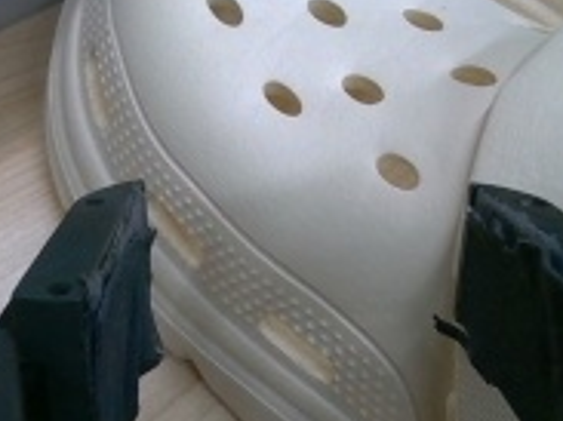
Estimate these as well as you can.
Query: How far would I have to move to get from the point at (90, 268) to the point at (472, 238) in a straight line? Answer in cm.
Result: Close to 5.0 cm.
Query: Can you estimate how far the point at (99, 394) is from the point at (90, 348)? Answer in cm.
Result: Around 0.6 cm.
Query: Is the point at (530, 198) nearer the camera than the point at (90, 268), or is it the reverse?
Result: The point at (90, 268) is closest.
Query: Looking at this photo, is the point at (287, 318) farther from the camera than the point at (90, 348)? (yes/no)
Result: Yes.
Query: From the camera, how far is the point at (472, 238)? Answer in cm.
Result: About 9.2 cm from the camera.
